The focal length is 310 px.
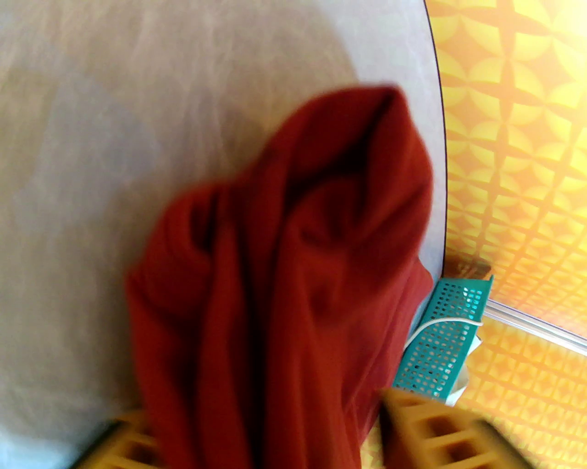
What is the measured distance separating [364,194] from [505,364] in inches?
30.01

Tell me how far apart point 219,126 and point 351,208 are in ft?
0.134

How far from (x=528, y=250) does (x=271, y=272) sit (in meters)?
0.459

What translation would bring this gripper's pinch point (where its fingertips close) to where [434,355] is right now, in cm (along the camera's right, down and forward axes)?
(23.8, 13.6, 34.9)

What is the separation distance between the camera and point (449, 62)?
19.2cm

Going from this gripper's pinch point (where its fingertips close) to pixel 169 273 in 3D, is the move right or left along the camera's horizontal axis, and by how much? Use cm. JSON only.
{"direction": "left", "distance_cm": 2.0}

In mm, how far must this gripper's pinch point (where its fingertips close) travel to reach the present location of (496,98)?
269

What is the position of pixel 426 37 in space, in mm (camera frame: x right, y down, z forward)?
(94, -146, 161)

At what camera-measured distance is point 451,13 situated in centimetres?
14.6

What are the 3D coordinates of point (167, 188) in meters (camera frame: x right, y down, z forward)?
(-0.027, -0.012, 0.062)

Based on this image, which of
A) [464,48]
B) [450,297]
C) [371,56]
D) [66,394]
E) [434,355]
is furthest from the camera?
[450,297]

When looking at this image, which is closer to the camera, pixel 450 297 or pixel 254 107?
pixel 254 107

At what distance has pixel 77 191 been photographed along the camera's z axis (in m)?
0.045

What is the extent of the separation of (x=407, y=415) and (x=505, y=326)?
0.750m

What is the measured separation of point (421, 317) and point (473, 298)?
0.339 ft

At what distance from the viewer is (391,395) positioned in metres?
0.079

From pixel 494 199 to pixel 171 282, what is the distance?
0.380 m

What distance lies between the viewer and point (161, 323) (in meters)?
0.061

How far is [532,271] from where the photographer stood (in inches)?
15.45

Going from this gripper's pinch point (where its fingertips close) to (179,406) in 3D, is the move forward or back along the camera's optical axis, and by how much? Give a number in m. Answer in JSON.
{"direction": "back", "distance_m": 0.034}

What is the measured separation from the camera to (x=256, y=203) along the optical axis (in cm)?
7.0

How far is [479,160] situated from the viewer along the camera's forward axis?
0.910 feet

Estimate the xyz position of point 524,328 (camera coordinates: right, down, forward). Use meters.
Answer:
(0.568, 0.205, 0.560)

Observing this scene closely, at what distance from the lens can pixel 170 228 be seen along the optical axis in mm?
60

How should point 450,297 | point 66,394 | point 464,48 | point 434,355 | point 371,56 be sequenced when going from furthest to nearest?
point 450,297
point 434,355
point 464,48
point 371,56
point 66,394

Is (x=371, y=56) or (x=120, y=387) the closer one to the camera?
(x=120, y=387)

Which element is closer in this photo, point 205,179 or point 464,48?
point 205,179
